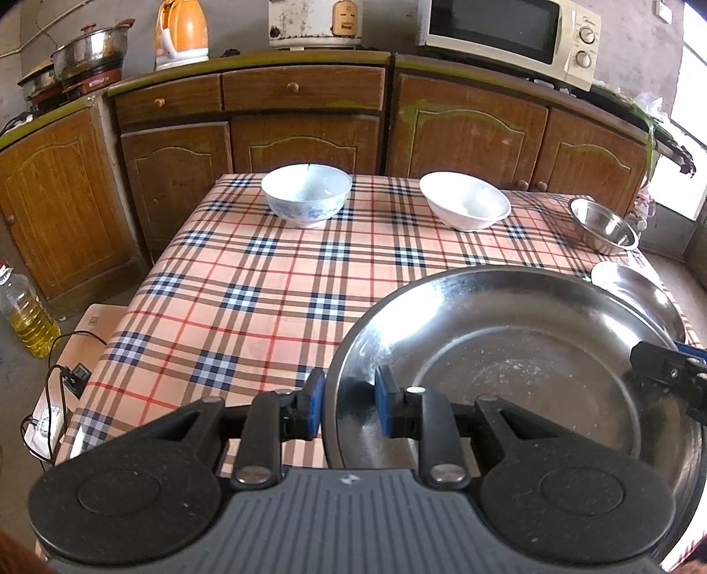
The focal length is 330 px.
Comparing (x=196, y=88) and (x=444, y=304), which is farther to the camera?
(x=196, y=88)

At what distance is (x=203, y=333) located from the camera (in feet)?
1.075

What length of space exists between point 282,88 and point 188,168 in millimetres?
354

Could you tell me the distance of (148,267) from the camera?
1032 mm

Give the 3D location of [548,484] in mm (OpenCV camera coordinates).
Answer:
(39, 37, 50)

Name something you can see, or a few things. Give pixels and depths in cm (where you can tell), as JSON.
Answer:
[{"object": "white bowl", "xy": [464, 205]}, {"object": "large steel plate", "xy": [508, 367], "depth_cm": 17.9}, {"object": "blue-patterned bowl", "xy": [306, 194]}, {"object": "power strip", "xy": [44, 424]}, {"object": "checked table", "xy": [248, 287], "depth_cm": 38.8}, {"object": "oil bottle", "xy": [27, 318]}]

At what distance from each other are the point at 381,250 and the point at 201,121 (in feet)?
2.039

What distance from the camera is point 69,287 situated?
0.823 meters

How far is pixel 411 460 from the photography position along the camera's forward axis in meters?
0.148

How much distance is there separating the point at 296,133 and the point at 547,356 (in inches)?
29.32

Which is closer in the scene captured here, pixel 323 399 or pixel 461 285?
pixel 323 399

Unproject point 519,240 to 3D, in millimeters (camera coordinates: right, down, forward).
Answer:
(284, -104, 504)

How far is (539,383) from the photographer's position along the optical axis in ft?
0.554

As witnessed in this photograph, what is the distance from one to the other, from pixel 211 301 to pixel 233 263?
2.85 inches

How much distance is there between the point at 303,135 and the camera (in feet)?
2.383

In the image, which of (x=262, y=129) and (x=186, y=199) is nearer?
(x=262, y=129)

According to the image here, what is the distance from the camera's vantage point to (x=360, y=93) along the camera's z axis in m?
0.625

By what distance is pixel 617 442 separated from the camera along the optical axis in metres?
0.133
